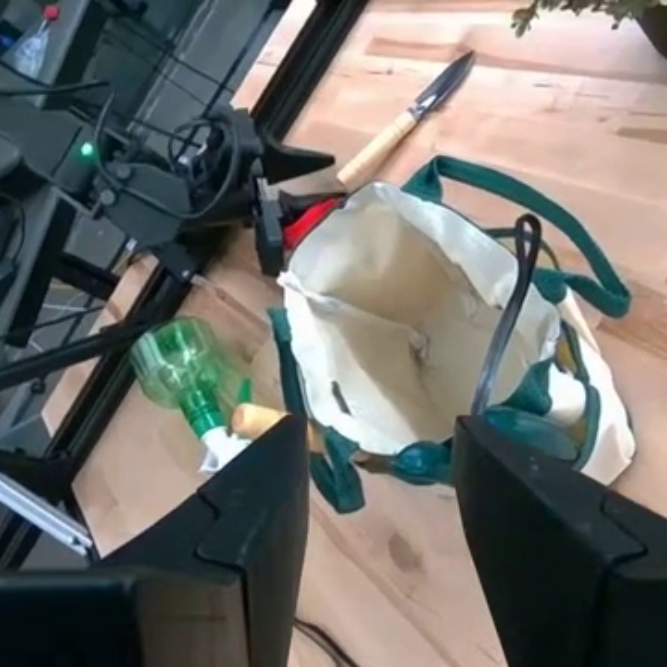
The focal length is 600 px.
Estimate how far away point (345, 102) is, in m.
0.69
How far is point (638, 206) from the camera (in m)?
0.41
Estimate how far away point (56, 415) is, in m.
0.85
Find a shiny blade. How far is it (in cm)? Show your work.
Pixel: (453, 76)
Opposite edges: (414, 115), (475, 54)
Apparent size = √((475 − 414)² + (115 − 54)²) = 86 px
True size ≈ 8.2 cm
Depth = focal length × true size ÷ apparent size = 600 × 8.2 ÷ 86 = 57.2 cm
